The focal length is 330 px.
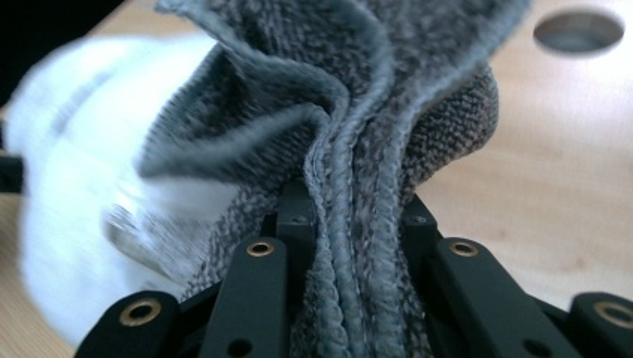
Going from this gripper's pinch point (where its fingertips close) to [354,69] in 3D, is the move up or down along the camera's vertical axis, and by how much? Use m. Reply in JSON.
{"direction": "up", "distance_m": 0.037}

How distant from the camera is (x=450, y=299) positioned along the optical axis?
6.0 centimetres

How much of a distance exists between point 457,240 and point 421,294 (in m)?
0.015

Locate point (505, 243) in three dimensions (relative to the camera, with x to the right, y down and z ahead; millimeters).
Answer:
(97, 33, 165)

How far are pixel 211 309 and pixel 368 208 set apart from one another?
4.1 cm

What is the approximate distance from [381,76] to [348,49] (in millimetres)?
14

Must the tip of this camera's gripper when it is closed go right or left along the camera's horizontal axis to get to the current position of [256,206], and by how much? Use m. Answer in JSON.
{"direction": "left", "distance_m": 0.028}

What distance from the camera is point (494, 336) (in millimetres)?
47

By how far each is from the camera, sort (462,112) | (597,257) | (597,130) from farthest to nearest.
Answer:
(597,130) → (597,257) → (462,112)

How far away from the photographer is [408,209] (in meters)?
0.080

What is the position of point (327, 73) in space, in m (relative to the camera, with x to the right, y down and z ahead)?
(0.003, -0.030, 0.093)

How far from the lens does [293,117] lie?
96 mm

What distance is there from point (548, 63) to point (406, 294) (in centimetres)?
22.3

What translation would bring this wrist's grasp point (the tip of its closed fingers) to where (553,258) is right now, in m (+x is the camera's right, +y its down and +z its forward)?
(0.106, 0.032, 0.043)

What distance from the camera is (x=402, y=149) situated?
0.258 ft

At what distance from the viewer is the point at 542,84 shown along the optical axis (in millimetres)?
208

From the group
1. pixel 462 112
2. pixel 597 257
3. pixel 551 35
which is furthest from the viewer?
pixel 551 35

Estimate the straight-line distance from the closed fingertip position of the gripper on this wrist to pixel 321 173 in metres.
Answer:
0.031

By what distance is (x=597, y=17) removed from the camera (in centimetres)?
22.4

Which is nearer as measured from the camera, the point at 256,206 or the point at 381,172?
the point at 381,172

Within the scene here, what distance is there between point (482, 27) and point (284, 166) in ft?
0.215

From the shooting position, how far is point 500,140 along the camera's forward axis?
0.195m

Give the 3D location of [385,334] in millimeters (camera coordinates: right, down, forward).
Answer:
(14, 31, 65)

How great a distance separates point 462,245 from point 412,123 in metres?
0.031

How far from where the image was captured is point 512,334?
0.048m

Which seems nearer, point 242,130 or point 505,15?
point 505,15

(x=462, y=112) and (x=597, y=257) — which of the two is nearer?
(x=462, y=112)
